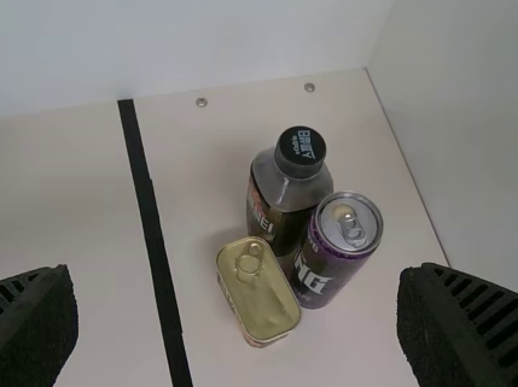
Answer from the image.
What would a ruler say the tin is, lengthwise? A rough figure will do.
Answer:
102 mm.
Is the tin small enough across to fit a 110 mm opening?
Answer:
Yes.
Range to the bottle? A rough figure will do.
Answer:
403 mm.
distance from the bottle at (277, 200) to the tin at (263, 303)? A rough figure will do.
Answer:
102 mm.
